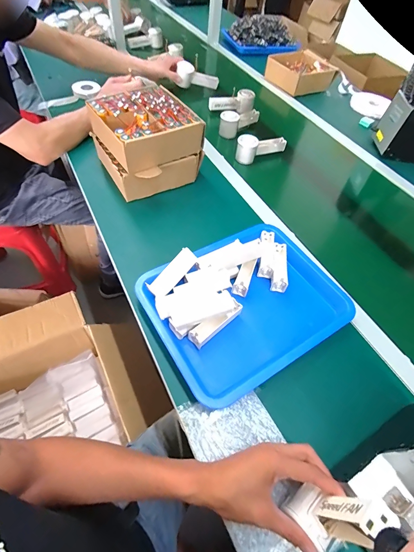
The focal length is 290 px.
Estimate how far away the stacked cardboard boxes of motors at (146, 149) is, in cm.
65.8
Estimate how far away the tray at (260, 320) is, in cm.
51.4
